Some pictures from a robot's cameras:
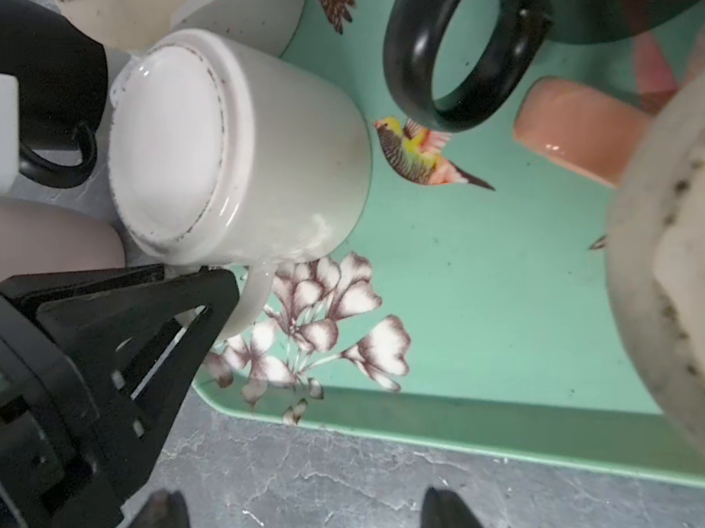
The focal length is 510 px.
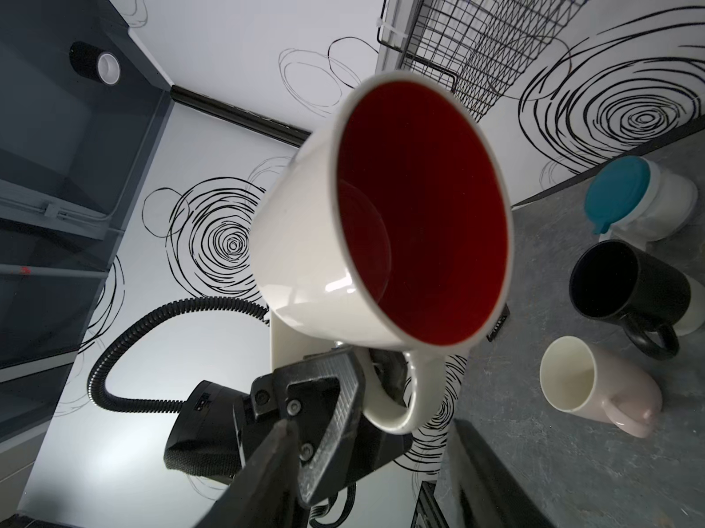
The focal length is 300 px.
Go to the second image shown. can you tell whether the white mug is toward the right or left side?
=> right
